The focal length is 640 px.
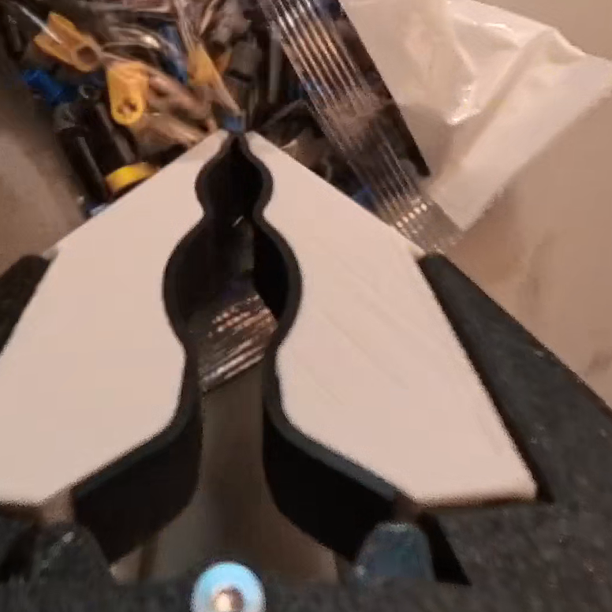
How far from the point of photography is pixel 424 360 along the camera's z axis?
0.08 m

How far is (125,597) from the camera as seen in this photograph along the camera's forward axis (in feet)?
0.18

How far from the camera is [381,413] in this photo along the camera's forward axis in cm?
7.7

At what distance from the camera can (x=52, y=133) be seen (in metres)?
0.15

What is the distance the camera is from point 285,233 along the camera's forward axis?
102 mm

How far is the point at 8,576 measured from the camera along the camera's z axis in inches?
2.40

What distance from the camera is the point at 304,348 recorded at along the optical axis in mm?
83
